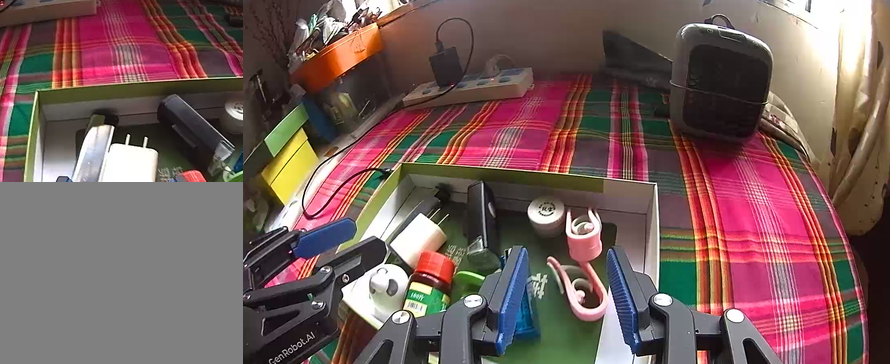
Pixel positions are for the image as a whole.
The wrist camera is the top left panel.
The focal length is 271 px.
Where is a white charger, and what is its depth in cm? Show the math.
Location: (128, 177)
Opposite edges: (102, 168), (156, 177)
Span in pixels = √((156 - 102)² + (177 - 168)²) = 55 px
Real span ≈ 3.5 cm
Distance = focal length · real span / span in pixels = 271 · 3.5 / 55 = 17.2 cm
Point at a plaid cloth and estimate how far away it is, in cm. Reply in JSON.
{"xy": [111, 52], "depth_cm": 28.6}
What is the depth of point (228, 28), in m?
0.36
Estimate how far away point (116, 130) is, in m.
0.22
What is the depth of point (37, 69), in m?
0.27
